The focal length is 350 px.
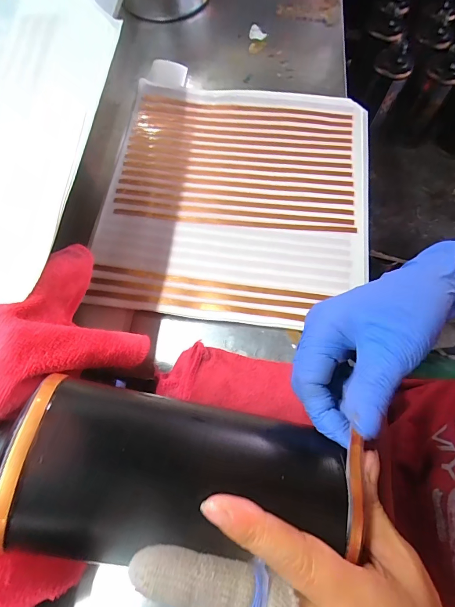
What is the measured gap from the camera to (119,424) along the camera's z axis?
0.177 metres

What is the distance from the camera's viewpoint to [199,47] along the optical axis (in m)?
0.540

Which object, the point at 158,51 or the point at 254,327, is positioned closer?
the point at 254,327

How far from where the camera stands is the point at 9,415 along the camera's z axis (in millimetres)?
179

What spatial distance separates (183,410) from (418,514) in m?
0.272

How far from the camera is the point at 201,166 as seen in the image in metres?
0.402

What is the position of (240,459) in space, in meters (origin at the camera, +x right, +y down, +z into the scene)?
(0.007, 0.082, 0.185)

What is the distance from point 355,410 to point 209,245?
0.242 m

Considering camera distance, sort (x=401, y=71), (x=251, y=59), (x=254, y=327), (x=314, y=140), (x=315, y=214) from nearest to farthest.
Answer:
(x=254, y=327)
(x=315, y=214)
(x=314, y=140)
(x=251, y=59)
(x=401, y=71)

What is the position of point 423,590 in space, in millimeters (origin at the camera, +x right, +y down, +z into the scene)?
(91, 134, 163)

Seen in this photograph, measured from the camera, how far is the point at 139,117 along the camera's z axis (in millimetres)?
430

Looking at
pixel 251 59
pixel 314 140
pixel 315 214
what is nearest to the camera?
pixel 315 214

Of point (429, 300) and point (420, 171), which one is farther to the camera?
point (420, 171)

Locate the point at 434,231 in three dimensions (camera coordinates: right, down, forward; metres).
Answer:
(0.434, -0.152, 0.731)

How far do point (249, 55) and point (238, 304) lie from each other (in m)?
0.398

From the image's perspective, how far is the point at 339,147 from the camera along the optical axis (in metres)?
0.406

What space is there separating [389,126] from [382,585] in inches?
32.69

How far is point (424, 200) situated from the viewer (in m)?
0.766

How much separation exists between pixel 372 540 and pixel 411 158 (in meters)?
0.835

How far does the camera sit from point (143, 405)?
0.189 metres

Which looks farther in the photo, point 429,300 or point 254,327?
point 254,327

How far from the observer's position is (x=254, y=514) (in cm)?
14.7

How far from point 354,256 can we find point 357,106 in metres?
0.211
